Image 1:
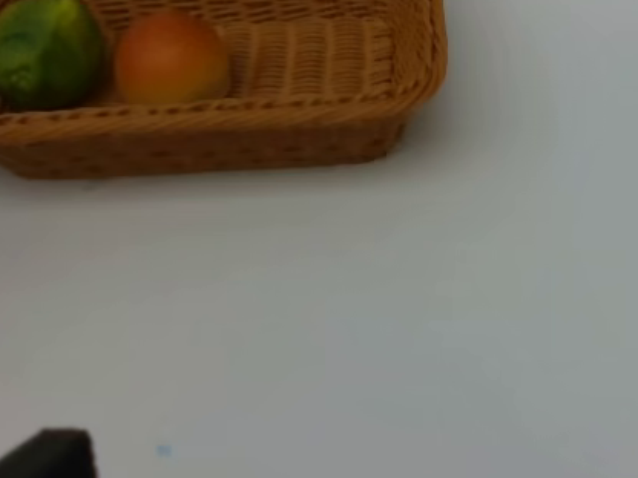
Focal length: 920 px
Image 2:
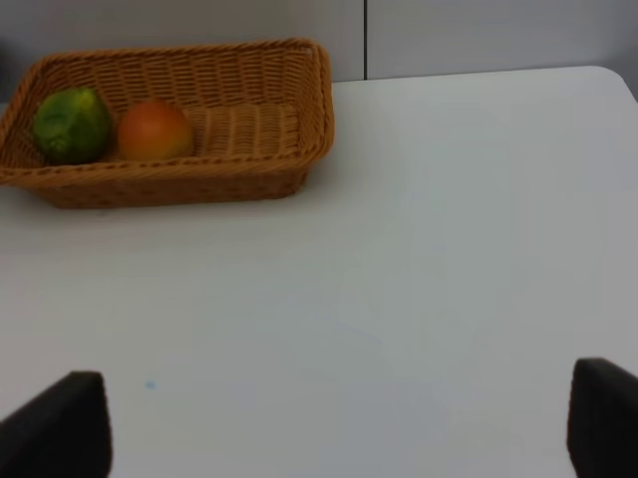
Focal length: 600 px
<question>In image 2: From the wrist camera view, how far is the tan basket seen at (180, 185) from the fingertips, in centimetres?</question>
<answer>41.7</answer>
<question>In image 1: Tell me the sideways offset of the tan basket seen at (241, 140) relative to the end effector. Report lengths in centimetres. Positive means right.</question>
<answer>-10.2</answer>
